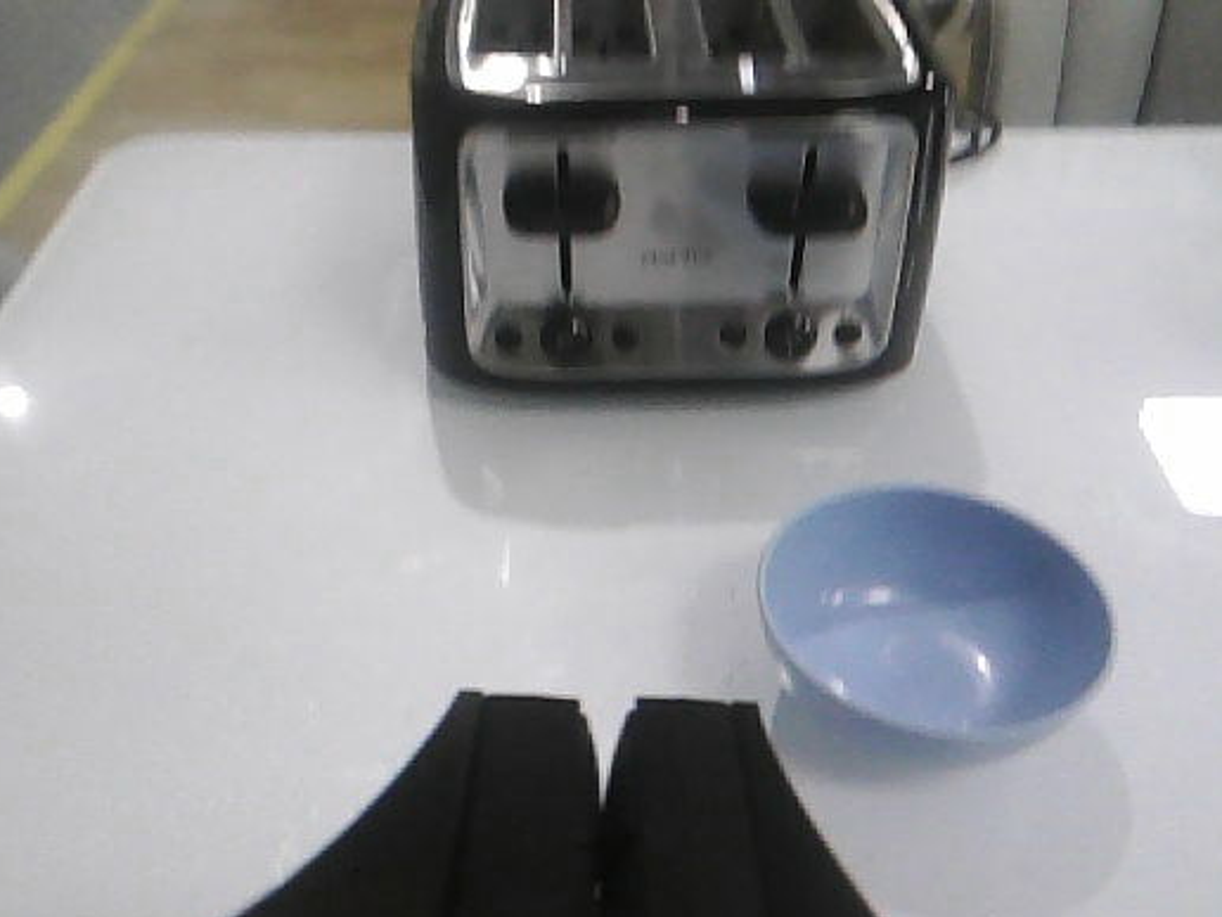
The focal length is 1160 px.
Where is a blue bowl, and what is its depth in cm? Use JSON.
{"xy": [924, 605], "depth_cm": 50.8}
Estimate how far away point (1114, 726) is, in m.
0.478
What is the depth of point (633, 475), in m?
0.593
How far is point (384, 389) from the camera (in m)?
0.646
